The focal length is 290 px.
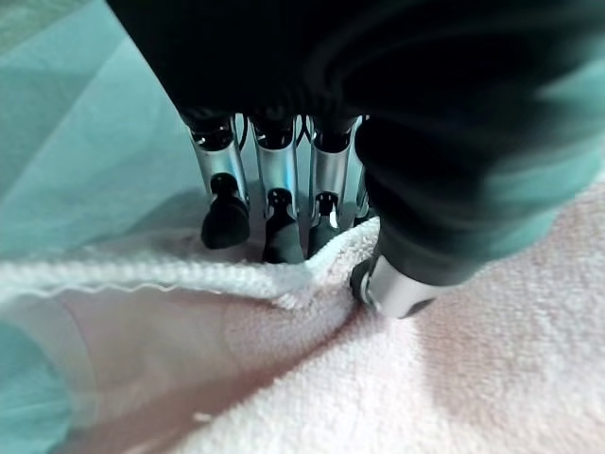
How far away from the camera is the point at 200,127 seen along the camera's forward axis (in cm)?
11.4

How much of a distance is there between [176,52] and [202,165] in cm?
6.9

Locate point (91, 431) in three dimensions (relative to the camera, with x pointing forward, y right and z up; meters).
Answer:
(0.138, -0.102, -0.088)

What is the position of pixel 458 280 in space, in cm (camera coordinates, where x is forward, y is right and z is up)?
(8.6, 4.3, -1.0)

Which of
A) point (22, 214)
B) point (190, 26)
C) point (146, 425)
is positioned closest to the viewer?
point (190, 26)

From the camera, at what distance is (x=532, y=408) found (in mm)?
128

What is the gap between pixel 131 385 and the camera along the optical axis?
14.8cm

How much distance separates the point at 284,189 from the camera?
0.153 m

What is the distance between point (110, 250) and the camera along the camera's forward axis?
6.78 inches

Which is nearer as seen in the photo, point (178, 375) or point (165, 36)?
point (165, 36)

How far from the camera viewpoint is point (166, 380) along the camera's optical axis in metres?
0.148

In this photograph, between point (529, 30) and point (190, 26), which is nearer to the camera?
point (529, 30)

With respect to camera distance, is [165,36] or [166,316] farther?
[166,316]

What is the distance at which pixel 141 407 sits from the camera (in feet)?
0.468

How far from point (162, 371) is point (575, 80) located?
0.591 ft

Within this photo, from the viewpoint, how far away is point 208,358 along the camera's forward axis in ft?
0.492

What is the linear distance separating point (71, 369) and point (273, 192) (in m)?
0.138

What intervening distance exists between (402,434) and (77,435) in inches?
5.78

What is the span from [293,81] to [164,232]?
0.145 meters

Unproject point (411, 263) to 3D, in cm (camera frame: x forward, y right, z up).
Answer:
(8.4, 2.9, -0.5)

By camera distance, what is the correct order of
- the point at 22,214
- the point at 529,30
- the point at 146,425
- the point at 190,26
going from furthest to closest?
the point at 22,214 → the point at 146,425 → the point at 190,26 → the point at 529,30

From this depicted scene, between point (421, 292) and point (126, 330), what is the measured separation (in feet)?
0.503

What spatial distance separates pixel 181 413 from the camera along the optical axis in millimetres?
138
